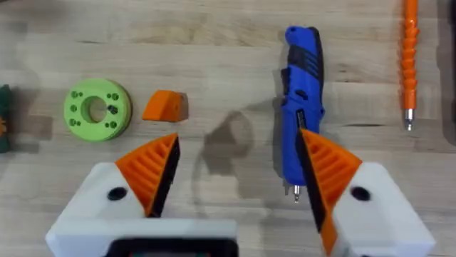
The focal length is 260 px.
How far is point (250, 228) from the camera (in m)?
0.369
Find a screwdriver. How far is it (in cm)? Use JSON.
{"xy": [301, 100], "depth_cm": 32.7}
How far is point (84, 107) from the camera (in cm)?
36.5
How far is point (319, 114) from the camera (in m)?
0.332
